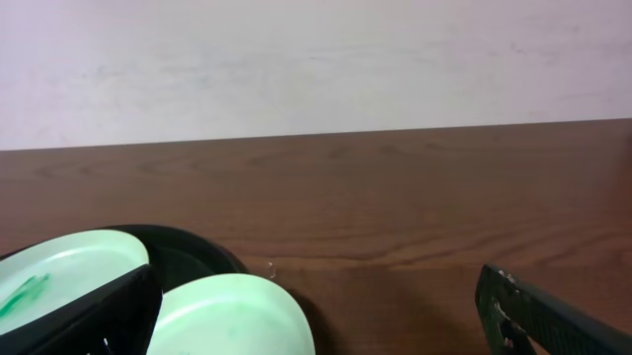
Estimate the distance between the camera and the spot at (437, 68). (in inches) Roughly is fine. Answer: 21 inches
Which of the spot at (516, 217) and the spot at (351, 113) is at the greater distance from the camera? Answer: the spot at (351, 113)
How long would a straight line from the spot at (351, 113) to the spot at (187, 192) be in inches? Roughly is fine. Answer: 12 inches
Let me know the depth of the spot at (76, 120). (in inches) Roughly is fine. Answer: 24 inches
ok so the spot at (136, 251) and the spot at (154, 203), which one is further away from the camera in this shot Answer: the spot at (154, 203)
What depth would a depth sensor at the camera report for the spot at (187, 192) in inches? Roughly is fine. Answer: 18 inches
